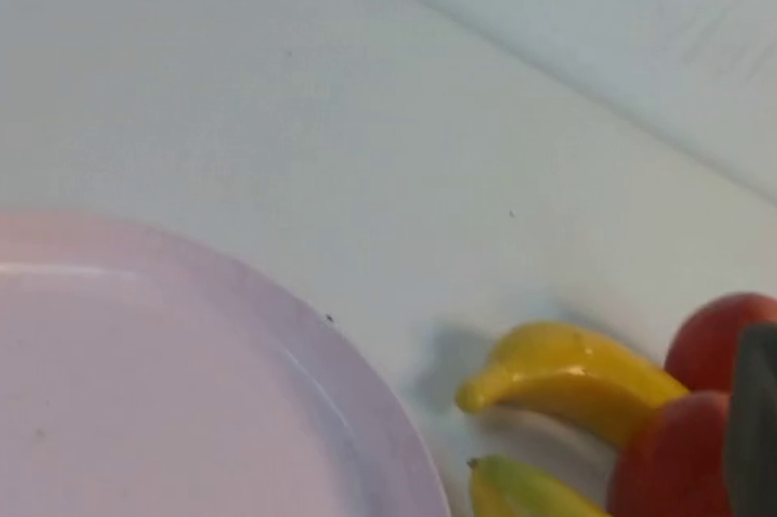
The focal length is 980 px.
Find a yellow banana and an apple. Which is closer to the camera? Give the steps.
Yellow banana: pixel (562, 370), depth ≈ 38.1 cm
Apple: pixel (669, 498), depth ≈ 32.9 cm
Comparison: 32.9 < 38.1
Closer: apple
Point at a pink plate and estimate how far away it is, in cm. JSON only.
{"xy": [140, 405], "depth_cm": 28.1}
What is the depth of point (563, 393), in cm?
38.4
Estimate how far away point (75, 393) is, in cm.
27.1
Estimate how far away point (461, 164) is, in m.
0.555
